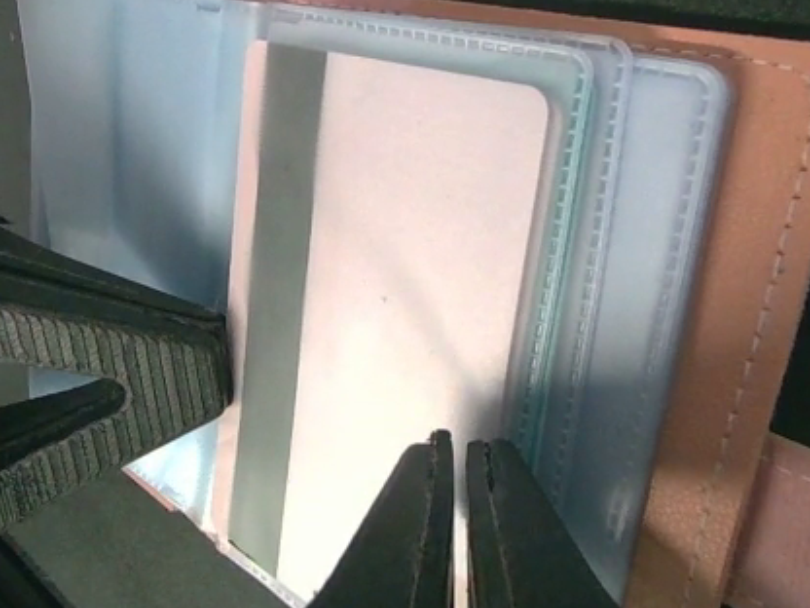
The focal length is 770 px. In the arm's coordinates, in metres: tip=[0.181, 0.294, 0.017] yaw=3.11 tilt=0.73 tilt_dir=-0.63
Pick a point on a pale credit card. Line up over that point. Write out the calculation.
Pale credit card: pixel (407, 312)
Where the gripper would land: (465, 479)
Gap right in the picture: about -0.012 m
Gap up in the picture: about 0.020 m
Picture right, in the arm's axes = (cos(yaw), sin(yaw)) = (cos(3.11), sin(3.11)) = (-1.000, 0.032)
Picture up, in the arm's axes = (-sin(yaw), cos(yaw)) = (-0.032, -1.000)
Move = gap right * picture right + gap up * picture up = -0.012 * (-1.000, 0.032) + 0.020 * (-0.032, -1.000) = (0.011, -0.020) m
Goal = tip + move = (0.181, 0.294) + (0.011, -0.020) = (0.192, 0.274) m
Distance to move = sqrt(0.011^2 + (-0.020)^2) = 0.023 m
Lined up already (within 0.02 m)? 0.023 >= 0.02, so no
